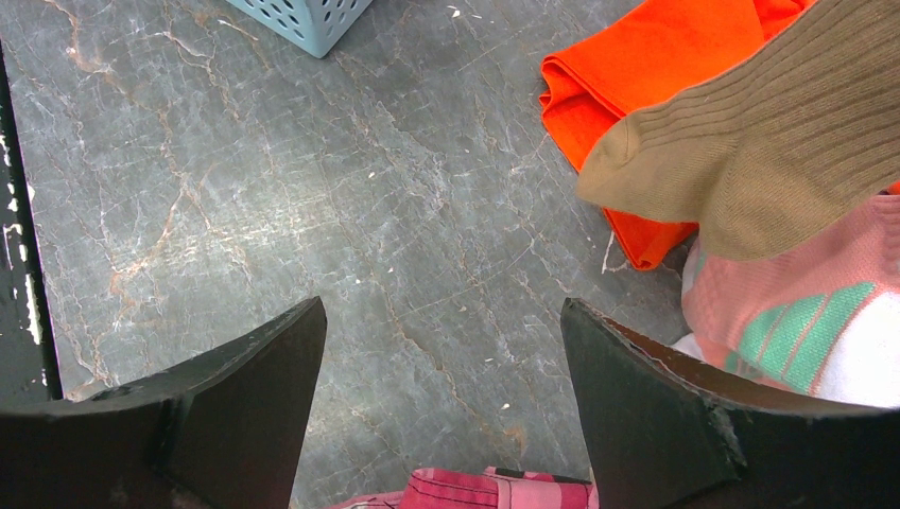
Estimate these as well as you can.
> For alignment with the brown ribbed sock, would you move the gripper left or right?
Right.
> How much further along its pointing direction must the tool tip go to reach the level of the orange garment at pixel 679,39? Report lengths in millimetres.
275 mm.
> How far ahead, along the approach direction, is the brown ribbed sock from the gripper fingers? Report lengths in millimetres.
53 mm.
> Fingertips to the blue basket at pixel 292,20: how far? Report lengths in millimetres.
272 mm.
> Left or right: where is the orange garment at pixel 679,39 relative to the jaws?
Right.
